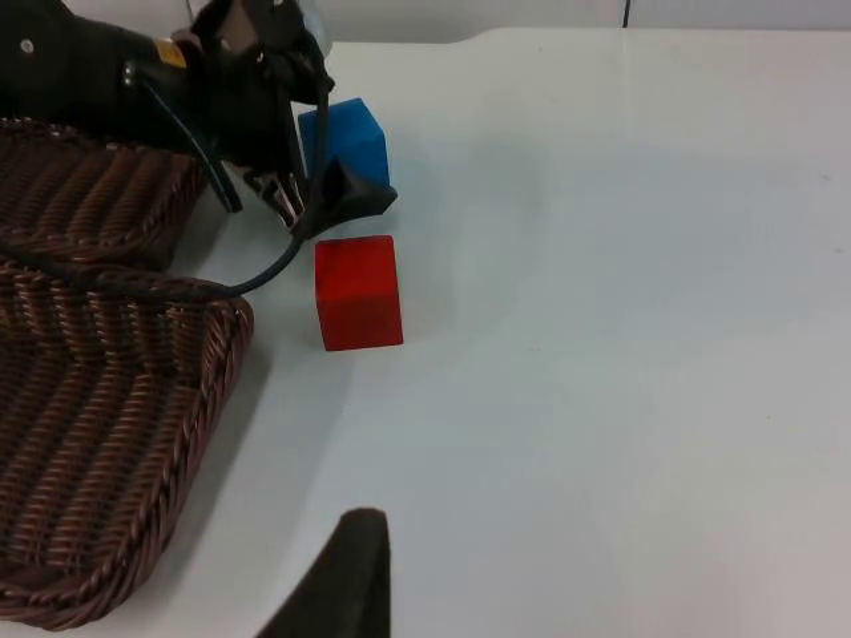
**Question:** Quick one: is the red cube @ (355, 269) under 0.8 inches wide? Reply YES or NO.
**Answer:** NO.

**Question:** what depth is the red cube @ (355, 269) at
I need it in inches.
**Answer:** Maybe 18.7 inches.

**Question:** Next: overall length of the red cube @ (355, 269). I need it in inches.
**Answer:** Approximately 2.6 inches.

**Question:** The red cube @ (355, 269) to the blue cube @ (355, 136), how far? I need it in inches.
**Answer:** Looks like 4.9 inches.

